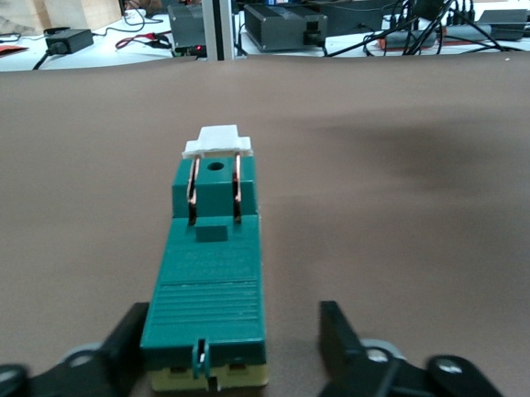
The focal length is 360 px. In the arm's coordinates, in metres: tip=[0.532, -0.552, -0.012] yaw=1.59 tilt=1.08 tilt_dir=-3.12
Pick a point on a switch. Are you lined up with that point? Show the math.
Switch: pixel (208, 277)
Going straight down, the gripper lands at: (237, 315)
Error right in the image: about -0.009 m
Error up in the image: about -0.008 m (as if seen from straight overhead; perspective puts the point's pixel above the landing spot)
Image right, in the arm's axes = (cos(yaw), sin(yaw)) = (cos(1.59), sin(1.59)) = (-0.019, 1.000)
Image up, in the arm's axes = (-sin(yaw), cos(yaw)) = (-1.000, -0.019)
Move = error right * image right + error up * image up = -0.009 * (-0.019, 1.000) + (-0.008) * (-1.000, -0.019) = (0.008, -0.009) m
Target = tip + move = (0.532, -0.552) + (0.008, -0.009) = (0.540, -0.561) m
Distance to move = sqrt(0.008^2 + (-0.009)^2) = 0.012 m
Lined up (within 0.02 m)? 0.012 < 0.02, so yes
